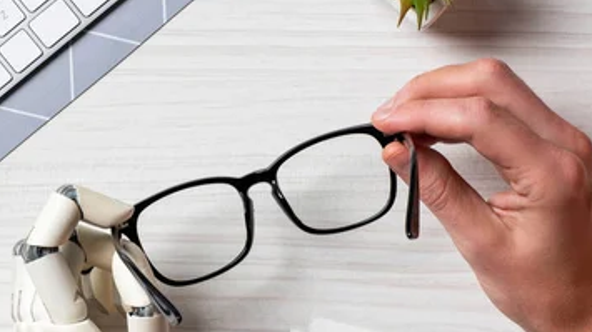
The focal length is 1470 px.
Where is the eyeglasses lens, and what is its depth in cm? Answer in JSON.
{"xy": [336, 182], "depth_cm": 69.2}
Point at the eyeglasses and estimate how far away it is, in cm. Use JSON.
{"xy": [297, 189], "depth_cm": 69.2}
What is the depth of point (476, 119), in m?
0.638
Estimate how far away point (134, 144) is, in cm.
69.1
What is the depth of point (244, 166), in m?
0.690
